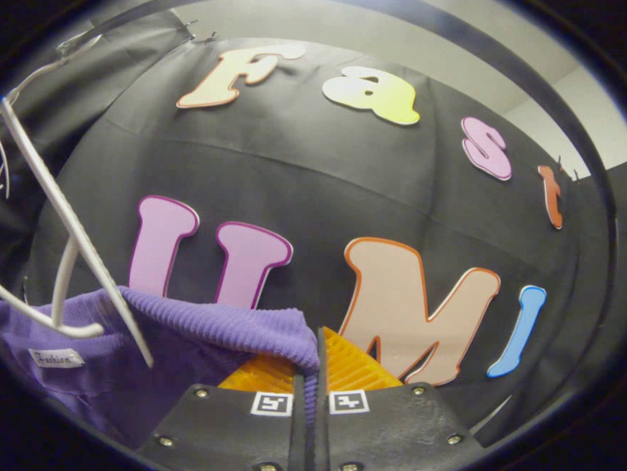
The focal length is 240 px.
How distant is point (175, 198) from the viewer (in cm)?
35.0

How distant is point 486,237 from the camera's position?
368 mm

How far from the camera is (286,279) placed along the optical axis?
0.331 meters

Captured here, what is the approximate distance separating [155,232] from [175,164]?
15.1cm

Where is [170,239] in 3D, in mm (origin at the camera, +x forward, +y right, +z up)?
(336, -241, -8)

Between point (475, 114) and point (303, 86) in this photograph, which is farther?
point (475, 114)

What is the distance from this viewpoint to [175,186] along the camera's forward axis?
354mm

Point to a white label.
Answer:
(56,358)

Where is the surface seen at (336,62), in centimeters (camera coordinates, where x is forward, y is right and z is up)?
(47.3, 6.7, 55.3)

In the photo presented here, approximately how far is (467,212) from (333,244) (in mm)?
284

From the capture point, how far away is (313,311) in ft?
1.053

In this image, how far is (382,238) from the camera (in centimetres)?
34.6

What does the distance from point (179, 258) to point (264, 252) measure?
150 mm

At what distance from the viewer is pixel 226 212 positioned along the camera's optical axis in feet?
1.147

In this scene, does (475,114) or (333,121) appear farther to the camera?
(475,114)

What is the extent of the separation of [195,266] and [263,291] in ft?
0.396

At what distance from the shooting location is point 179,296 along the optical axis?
32.1 centimetres
